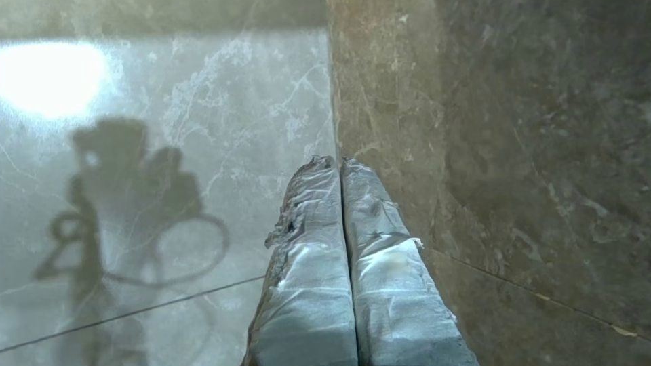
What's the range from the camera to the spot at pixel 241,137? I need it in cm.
From the lens, the spot at pixel 241,137 is about 58.9 centimetres away.

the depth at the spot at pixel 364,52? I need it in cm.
The spot at pixel 364,52 sits 56.4 centimetres from the camera.

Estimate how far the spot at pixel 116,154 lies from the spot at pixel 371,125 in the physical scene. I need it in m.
A straight line from the spot at pixel 371,125 to the spot at pixel 116,154 would be 0.323 metres long.

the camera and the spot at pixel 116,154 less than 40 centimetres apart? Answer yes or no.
No

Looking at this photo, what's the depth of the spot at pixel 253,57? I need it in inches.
Seen from the camera, the spot at pixel 253,57 lies at a depth of 22.9 inches.

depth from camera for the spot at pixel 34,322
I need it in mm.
In camera coordinates, the spot at pixel 34,322 has a depth of 495 millimetres.

